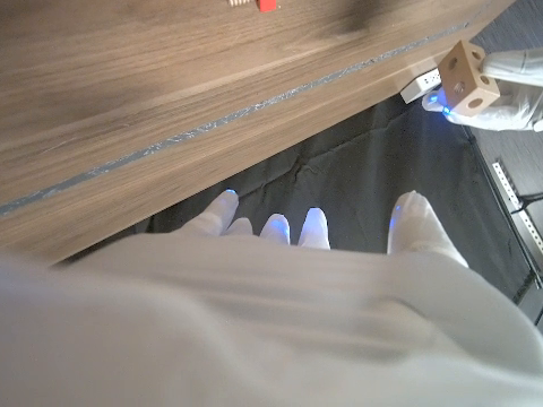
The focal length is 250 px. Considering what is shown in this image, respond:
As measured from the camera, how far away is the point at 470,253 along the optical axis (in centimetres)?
83.3

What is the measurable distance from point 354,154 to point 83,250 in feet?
2.28

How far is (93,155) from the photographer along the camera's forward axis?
10.48 inches

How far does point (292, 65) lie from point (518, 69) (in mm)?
231

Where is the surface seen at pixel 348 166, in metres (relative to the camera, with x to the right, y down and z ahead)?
(0.235, -0.101, 0.741)

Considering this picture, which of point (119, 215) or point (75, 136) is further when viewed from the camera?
point (119, 215)

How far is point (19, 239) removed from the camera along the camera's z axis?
0.33 meters

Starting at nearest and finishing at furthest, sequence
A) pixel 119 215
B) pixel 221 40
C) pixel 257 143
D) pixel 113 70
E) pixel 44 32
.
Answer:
pixel 44 32 < pixel 113 70 < pixel 221 40 < pixel 119 215 < pixel 257 143

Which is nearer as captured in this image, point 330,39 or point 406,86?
point 330,39

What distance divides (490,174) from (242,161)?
105.2cm

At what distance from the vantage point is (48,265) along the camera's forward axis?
0.45 meters

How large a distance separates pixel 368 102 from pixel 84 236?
2.446ft

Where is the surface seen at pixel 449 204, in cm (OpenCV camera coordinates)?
(64.0, 0.2, 85.7)

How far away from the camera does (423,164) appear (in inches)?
33.75

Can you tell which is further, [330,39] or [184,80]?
[330,39]

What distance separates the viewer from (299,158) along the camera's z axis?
26.98 inches

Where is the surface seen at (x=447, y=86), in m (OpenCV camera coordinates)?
(0.184, -0.112, 0.253)

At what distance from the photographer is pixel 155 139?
30.1 cm

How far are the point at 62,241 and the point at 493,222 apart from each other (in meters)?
1.29

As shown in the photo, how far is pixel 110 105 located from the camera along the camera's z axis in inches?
8.72

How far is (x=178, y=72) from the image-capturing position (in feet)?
0.75

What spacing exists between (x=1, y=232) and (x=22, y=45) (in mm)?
237

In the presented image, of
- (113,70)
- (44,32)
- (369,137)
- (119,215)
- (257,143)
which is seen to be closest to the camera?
(44,32)
